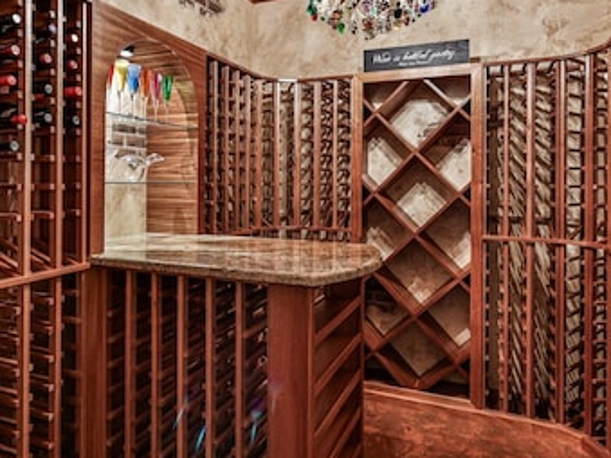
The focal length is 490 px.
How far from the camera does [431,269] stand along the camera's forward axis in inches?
132

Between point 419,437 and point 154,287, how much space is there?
5.63 feet

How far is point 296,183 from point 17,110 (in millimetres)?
1965

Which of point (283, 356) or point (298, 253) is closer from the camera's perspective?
point (283, 356)

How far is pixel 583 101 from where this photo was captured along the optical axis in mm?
2728

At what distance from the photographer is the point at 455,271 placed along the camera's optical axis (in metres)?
3.09

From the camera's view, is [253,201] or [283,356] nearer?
[283,356]

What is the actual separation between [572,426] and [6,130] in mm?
3023

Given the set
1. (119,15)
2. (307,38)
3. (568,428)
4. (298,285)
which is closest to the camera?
(298,285)

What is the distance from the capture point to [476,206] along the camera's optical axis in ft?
9.44

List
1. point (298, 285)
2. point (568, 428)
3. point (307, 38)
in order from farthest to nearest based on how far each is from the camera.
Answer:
point (307, 38) > point (568, 428) > point (298, 285)

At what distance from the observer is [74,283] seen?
5.78 ft

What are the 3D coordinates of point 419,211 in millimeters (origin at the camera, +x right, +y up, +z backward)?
(772, 132, -3342)

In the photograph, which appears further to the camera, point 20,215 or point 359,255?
point 359,255

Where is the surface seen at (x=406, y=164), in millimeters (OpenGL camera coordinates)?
(650, 427, -3132)

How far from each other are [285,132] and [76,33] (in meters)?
1.78

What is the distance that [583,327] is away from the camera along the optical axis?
273cm

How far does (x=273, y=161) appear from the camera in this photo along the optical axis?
325cm

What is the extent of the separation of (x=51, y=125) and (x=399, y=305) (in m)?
2.51

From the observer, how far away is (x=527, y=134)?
2.72m

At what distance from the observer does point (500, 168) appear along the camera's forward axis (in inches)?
120

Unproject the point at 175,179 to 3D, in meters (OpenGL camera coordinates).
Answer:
(-0.68, 0.27, -2.49)

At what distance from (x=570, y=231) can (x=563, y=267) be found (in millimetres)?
242
